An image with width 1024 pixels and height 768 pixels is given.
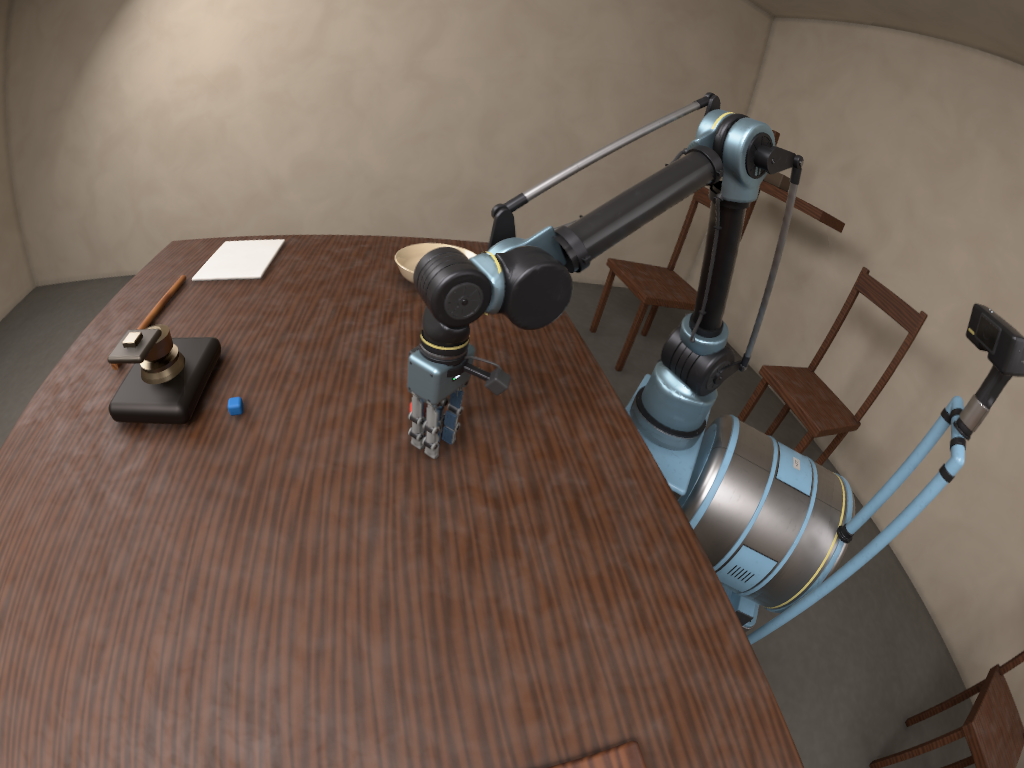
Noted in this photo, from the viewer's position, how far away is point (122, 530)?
14.80 inches

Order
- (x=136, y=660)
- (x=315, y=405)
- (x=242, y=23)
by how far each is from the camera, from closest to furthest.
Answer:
(x=136, y=660) < (x=315, y=405) < (x=242, y=23)

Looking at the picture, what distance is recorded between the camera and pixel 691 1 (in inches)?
72.58

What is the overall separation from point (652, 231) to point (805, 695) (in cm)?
316.4

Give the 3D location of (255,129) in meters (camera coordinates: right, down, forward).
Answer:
(-1.597, -1.585, 1.917)

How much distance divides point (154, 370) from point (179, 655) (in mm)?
468

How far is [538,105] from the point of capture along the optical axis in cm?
227.4

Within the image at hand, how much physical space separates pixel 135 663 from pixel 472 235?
2.878m

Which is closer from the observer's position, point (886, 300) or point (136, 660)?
point (136, 660)

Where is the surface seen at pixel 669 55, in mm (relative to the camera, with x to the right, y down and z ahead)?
(1096, -2286, 2128)

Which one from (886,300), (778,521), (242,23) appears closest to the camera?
(778,521)

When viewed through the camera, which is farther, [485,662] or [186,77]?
[186,77]

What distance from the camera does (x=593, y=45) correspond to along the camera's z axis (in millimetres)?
2041

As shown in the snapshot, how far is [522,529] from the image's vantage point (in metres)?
0.556

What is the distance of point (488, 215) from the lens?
2.719 meters

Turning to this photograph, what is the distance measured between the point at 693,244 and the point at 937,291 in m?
2.123

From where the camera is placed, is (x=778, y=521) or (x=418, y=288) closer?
(x=418, y=288)

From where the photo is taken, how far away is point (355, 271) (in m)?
1.060

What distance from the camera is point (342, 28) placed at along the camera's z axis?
1.672 meters

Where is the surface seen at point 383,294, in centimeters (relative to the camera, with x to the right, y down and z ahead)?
(-31.9, -22.2, 98.6)

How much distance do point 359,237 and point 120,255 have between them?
8.549 feet

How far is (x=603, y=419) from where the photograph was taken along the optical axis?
2.547ft

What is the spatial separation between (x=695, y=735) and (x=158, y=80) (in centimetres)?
356.0
